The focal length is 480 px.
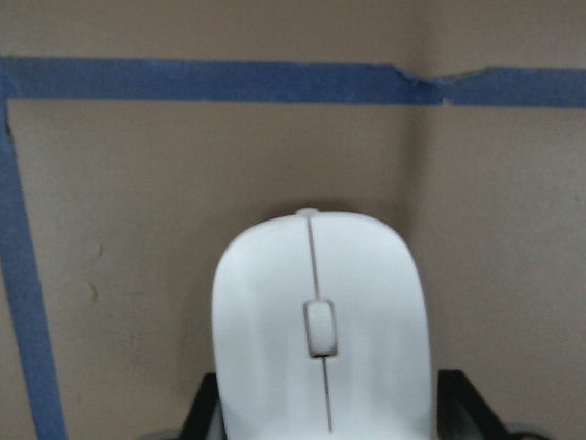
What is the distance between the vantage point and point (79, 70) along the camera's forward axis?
0.122m

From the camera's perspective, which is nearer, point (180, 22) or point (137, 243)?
point (180, 22)

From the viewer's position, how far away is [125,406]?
16.0 centimetres

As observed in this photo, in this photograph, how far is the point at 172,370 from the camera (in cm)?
15.5

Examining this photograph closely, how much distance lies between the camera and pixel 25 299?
0.144 meters

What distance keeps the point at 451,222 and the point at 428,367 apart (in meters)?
0.042

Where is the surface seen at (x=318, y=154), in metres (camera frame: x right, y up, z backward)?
(0.007, 0.018, -0.132)

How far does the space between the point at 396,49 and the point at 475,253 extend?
64mm

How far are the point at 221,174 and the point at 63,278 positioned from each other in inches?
2.24

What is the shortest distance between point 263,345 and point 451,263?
62mm

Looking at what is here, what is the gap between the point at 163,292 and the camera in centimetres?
14.5

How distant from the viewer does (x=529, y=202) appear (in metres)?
0.139

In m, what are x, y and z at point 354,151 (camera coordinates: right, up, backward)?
(0.017, 0.019, -0.132)

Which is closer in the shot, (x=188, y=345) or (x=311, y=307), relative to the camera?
(x=311, y=307)

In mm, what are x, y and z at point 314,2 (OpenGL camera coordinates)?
(5, 53, -118)

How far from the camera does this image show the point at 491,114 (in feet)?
0.425

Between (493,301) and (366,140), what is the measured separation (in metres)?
0.066

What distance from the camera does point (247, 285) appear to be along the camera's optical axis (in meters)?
0.126

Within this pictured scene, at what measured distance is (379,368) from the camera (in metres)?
0.129

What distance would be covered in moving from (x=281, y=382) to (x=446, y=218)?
0.215 ft
